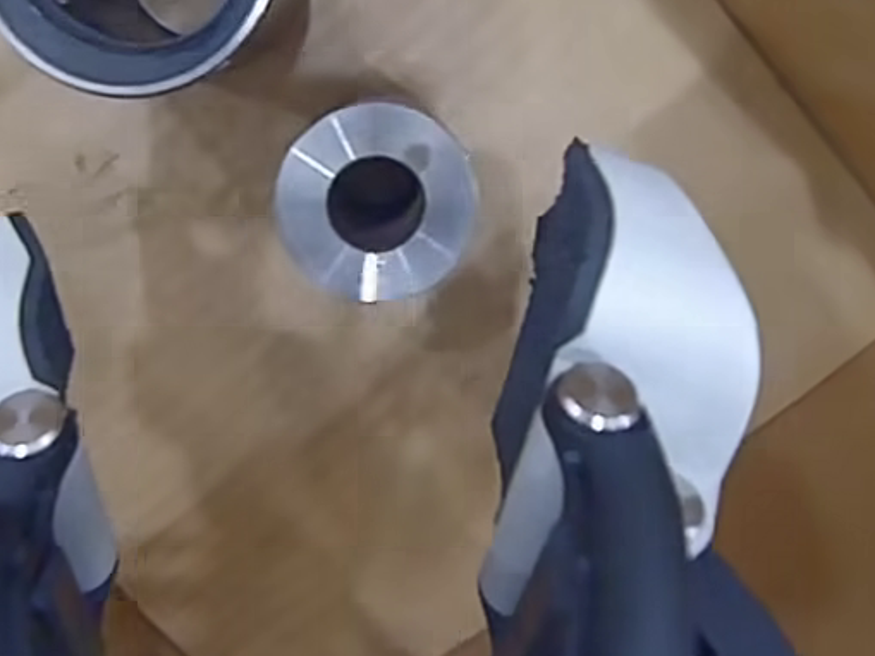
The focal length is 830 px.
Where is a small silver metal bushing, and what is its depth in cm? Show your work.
Pixel: (370, 203)
Opposite edges: (275, 202), (477, 202)
Size in pixels = 477 − 275 = 202 px
Physical size ≈ 3.6 cm
Distance = focal length × physical size ÷ size in pixels = 830 × 3.6 ÷ 202 = 14.8 cm
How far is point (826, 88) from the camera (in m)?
0.171
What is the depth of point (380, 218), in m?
0.155
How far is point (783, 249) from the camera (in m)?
0.195
